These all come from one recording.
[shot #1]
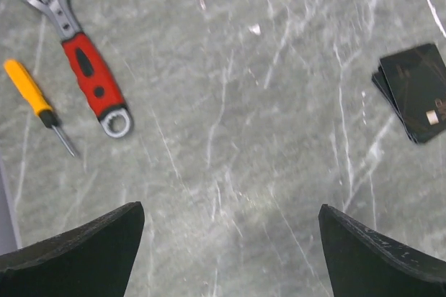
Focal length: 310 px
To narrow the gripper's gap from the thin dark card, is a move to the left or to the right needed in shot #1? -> Right
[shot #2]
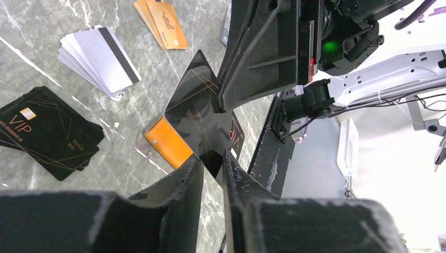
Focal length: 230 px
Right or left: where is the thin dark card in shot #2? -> Left
